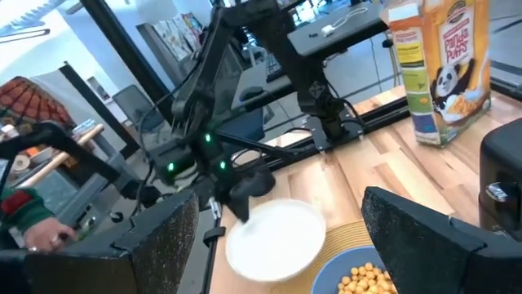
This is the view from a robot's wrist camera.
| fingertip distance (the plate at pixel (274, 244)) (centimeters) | 43.3 |
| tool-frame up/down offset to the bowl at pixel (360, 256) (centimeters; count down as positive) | 22.3 |
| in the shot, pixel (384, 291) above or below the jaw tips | below |
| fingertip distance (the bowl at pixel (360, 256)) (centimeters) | 33.2 |
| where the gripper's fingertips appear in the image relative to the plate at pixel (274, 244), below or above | above |
